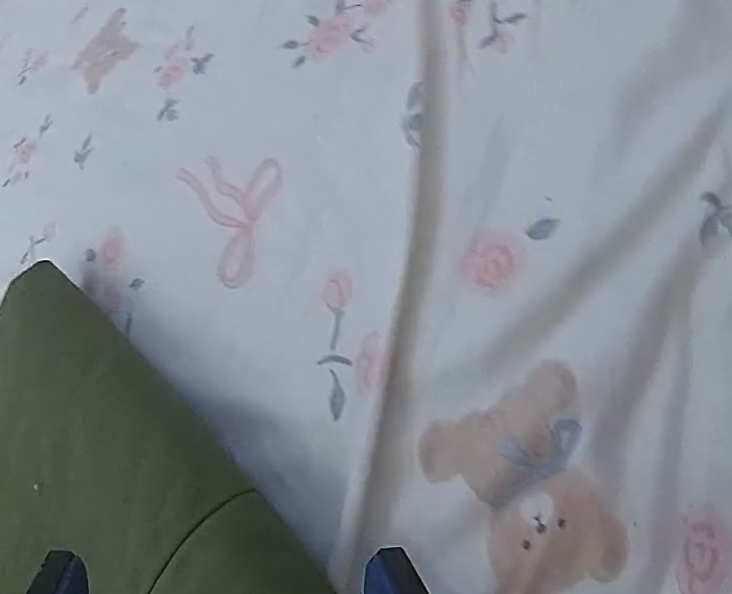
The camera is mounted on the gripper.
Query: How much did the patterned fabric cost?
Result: Can't tell from the photo.
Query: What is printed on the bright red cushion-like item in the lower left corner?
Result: The item in the lower left corner is green, not red, and it has no visible print.
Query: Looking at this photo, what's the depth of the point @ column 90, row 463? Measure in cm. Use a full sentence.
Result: The point @ column 90, row 463 appears at a camera distance of 19.0 centimeters.
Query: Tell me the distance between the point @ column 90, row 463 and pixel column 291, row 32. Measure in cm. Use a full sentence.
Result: The estimated distance from pixel column 291, row 32 to the point @ column 90, row 463 is 18.9 centimeters.
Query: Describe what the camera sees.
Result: A pale fabric printed with pink flowers, a pink ribbon bow and brown teddy bears fills most of the view, with folds running through its right side. A plain green fabric item with a curved seam covers the lower left corner. Two dark gripper tips show at the bottom edge.
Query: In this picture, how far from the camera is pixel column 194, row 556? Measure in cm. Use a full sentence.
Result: In camera coordinates, pixel column 194, row 556 has a depth of 15.8 centimeters.
